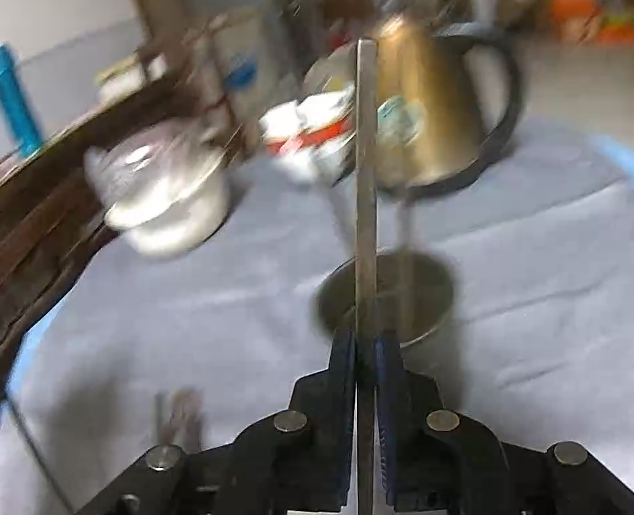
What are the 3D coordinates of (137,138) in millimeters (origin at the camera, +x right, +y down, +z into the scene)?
(-260, -165, 535)

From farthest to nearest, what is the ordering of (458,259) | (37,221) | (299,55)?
(299,55) > (37,221) > (458,259)

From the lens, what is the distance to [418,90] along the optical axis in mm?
392

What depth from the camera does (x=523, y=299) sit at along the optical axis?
31.7cm

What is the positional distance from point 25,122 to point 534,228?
835 mm

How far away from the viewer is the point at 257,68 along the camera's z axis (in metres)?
2.22

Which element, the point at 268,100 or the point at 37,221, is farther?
the point at 268,100

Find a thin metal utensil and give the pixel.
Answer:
(365,175)

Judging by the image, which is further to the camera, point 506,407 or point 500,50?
point 500,50

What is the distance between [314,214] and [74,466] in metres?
0.42

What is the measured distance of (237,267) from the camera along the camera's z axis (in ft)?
1.62

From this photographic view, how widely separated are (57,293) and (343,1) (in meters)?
4.38

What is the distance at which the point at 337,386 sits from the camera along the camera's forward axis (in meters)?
0.10

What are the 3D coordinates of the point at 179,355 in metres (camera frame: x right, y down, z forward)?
(-0.142, 0.101, 0.399)

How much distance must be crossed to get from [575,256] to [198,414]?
0.37m

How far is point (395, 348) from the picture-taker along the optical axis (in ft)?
0.36

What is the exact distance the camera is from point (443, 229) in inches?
16.82

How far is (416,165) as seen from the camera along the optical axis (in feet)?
1.42
